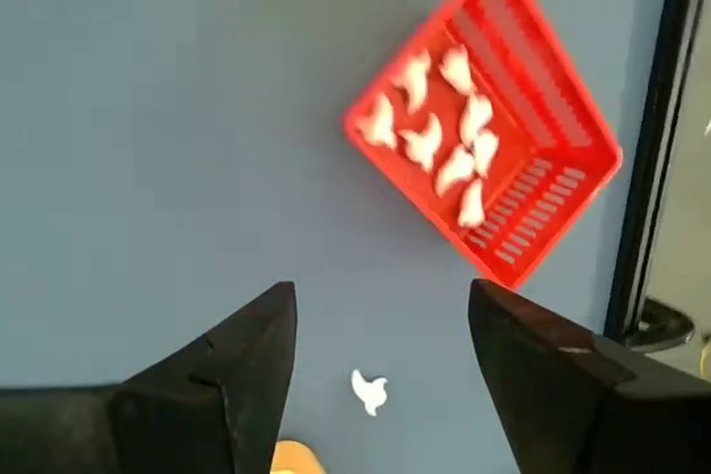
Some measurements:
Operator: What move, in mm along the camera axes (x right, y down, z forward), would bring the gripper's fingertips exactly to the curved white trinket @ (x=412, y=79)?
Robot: 29, -108, 135
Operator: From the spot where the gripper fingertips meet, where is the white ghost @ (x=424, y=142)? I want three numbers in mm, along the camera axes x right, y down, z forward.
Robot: 39, -75, 151
